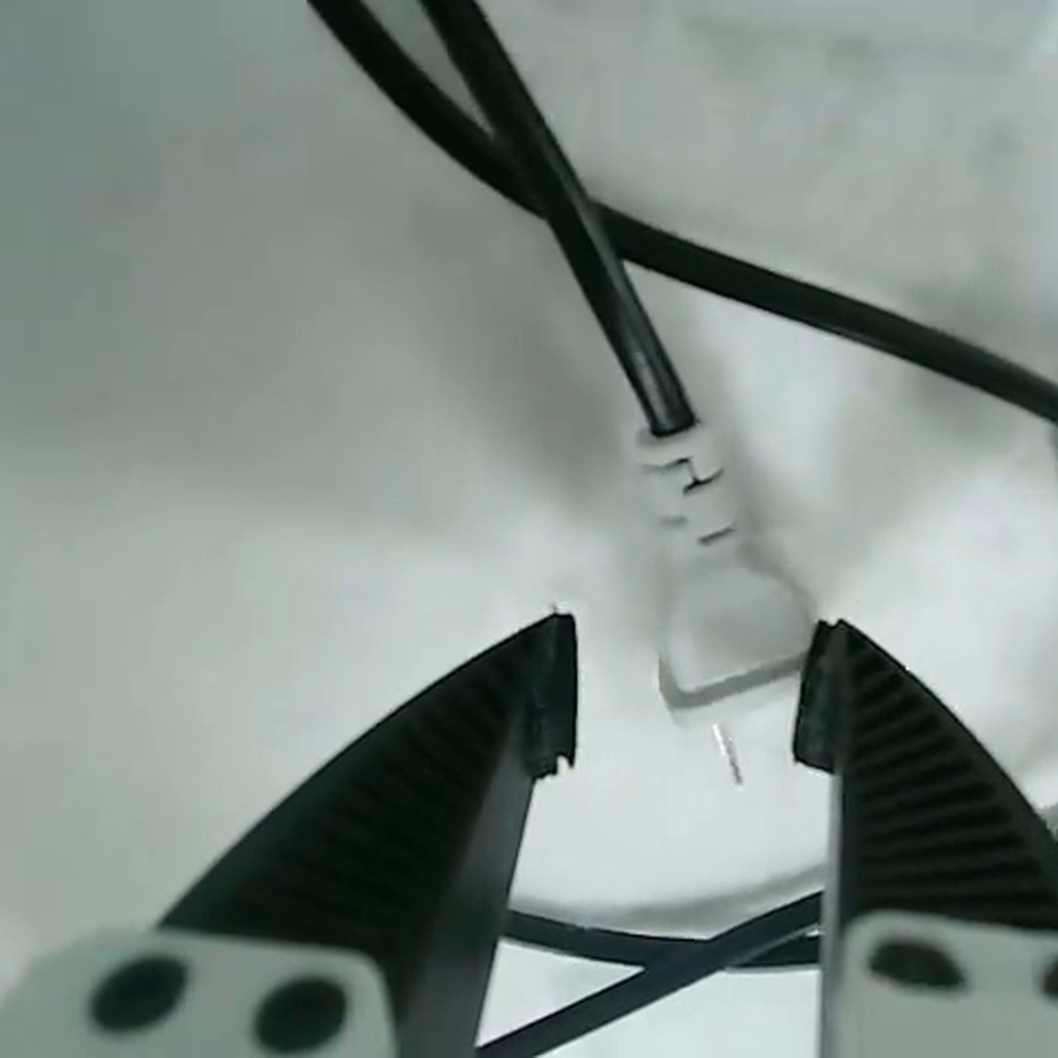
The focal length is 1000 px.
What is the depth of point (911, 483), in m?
0.126
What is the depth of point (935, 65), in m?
0.102
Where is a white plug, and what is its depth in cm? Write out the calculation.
Pixel: (739, 627)
Endpoints: (718, 448), (742, 707)
Apparent span = √((742 - 718)² + (707 - 448)²) = 260 px
Actual span ≈ 3.4 cm
Distance from the camera = focal length · actual span / apparent span = 1000 · 3.4 / 260 = 13.1 cm
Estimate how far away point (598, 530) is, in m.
0.132
